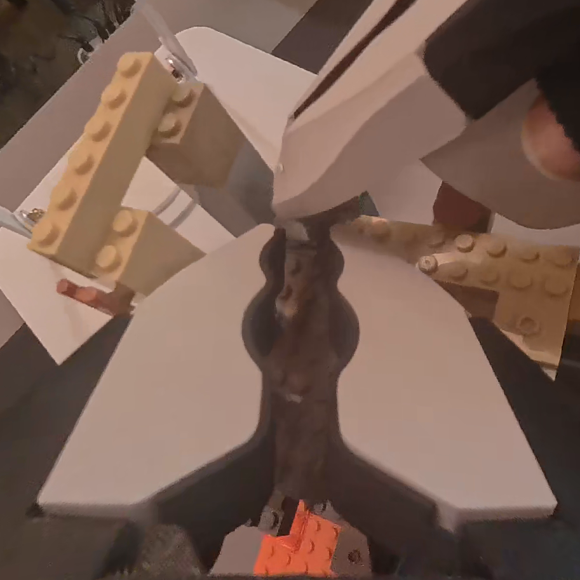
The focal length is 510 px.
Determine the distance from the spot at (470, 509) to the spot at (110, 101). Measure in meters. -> 0.101 meters
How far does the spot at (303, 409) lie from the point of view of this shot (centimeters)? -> 13.9 centimeters
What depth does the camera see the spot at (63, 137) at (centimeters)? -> 37.9 centimeters
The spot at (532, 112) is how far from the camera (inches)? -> 3.3 inches
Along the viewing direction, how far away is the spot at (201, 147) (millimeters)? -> 121 millimeters
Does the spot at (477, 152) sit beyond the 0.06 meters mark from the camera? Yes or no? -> yes
